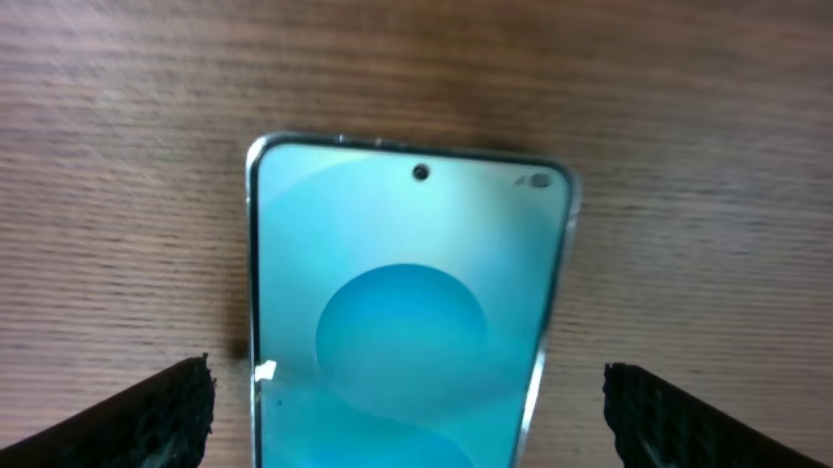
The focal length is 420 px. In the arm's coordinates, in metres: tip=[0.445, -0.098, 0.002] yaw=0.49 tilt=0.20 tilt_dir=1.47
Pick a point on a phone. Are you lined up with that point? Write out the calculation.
Phone: pixel (409, 241)
Going straight down, the gripper lands at: (409, 365)
Error right in the picture ≈ 0.000 m
Error up in the picture ≈ 0.032 m
Picture right, in the arm's axes = (cos(yaw), sin(yaw)) = (cos(0.49), sin(0.49)) = (0.882, 0.471)
Picture up, in the arm's axes = (-sin(yaw), cos(yaw)) = (-0.471, 0.882)
Move = error right × picture right + error up × picture up = 0.000 × (0.882, 0.471) + 0.032 × (-0.471, 0.882) = (-0.015, 0.028) m
New position = tip + move = (0.445, -0.098) + (-0.015, 0.028) = (0.430, -0.070) m
Length of the move = √((-0.015)² + 0.028²) = 0.032 m
Lined up (within 0.02 m)? 0.032 ≥ 0.02, so no
